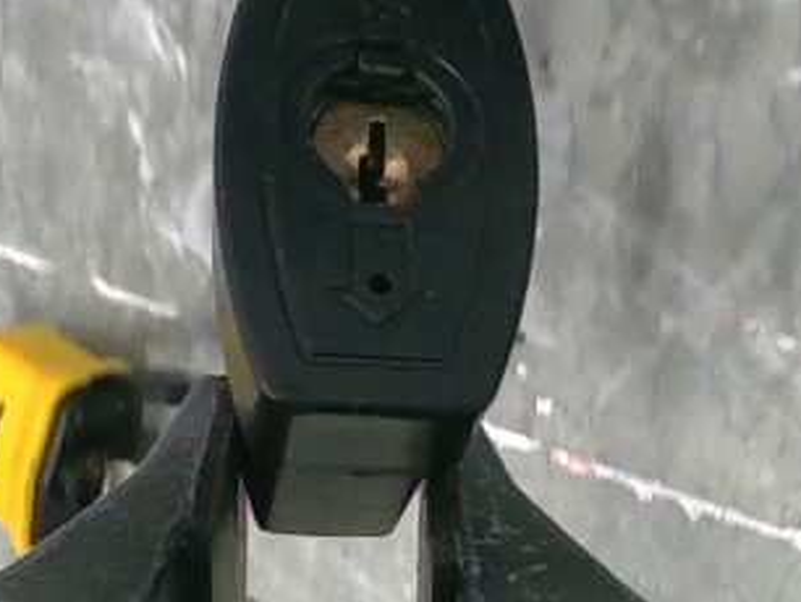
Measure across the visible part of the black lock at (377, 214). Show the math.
True span ≈ 2.9 cm
Edge pixels: (215, 214), (535, 214)
Apparent span = 535 − 215 = 320 px
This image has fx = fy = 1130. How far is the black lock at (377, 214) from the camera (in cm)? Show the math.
Depth = focal length × true span / apparent span = 1130 × 2.9 / 320 = 10.2 cm
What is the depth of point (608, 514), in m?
0.229
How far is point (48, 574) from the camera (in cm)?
8.5
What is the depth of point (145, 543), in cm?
9.1
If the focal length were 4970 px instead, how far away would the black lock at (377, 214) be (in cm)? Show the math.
Depth = focal length × true span / apparent span = 4970 × 2.9 / 320 = 45.0 cm
